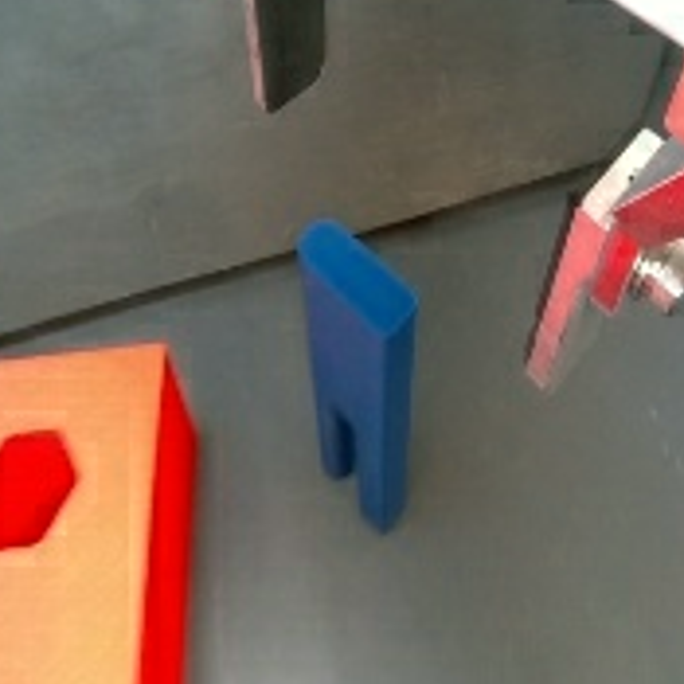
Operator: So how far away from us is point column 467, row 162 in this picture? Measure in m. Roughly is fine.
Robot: 0.31
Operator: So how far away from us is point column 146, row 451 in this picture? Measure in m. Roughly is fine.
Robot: 0.21
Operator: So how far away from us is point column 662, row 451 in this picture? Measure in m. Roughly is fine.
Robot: 0.26
